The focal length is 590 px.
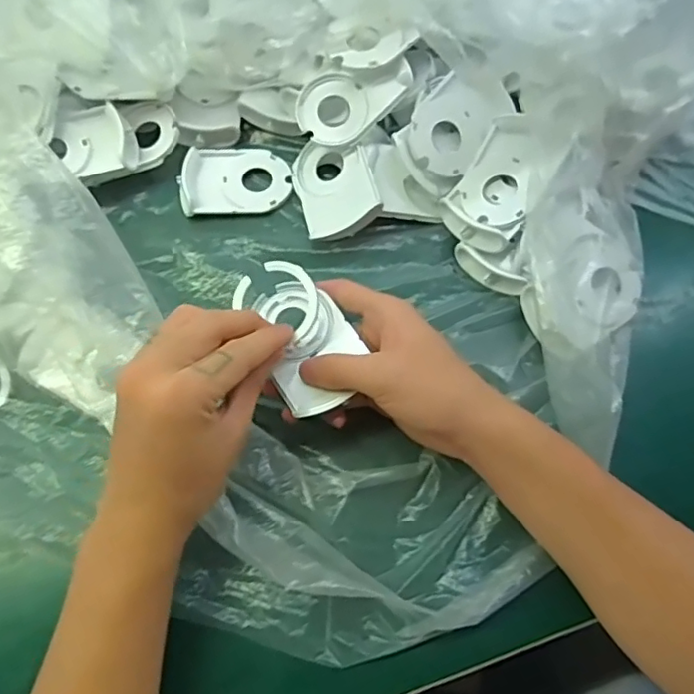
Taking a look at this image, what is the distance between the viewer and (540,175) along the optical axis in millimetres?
384

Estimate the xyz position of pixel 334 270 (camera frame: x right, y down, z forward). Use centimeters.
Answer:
(-0.9, -5.6, 42.8)

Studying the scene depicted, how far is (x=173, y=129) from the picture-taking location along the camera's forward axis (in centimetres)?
44.7

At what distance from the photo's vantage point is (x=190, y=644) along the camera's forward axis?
1.084 ft

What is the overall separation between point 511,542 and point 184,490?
19.3 cm

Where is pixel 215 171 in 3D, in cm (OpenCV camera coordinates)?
(-10.0, -13.5, 44.9)

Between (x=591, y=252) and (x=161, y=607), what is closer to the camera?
(x=161, y=607)

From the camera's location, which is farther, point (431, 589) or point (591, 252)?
point (591, 252)

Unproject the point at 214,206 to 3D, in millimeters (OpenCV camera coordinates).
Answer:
(-99, -105, 439)

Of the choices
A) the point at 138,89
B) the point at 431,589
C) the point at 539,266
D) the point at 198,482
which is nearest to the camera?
the point at 198,482

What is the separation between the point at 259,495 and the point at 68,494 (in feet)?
0.39

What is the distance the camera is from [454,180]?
422 millimetres

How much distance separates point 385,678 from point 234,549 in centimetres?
11.4

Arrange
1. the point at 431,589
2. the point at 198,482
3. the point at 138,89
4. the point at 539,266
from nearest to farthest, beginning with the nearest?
the point at 198,482
the point at 431,589
the point at 539,266
the point at 138,89

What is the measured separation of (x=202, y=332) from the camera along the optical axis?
30.0cm

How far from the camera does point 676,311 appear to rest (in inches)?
16.24

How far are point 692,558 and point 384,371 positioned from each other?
0.602 ft

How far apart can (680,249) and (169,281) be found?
371mm

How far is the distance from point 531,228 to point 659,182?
14.8cm

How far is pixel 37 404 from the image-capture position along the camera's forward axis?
0.39 metres

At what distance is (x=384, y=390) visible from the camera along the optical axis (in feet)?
1.04

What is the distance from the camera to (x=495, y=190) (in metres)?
0.41

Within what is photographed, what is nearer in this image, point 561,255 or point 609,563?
point 609,563
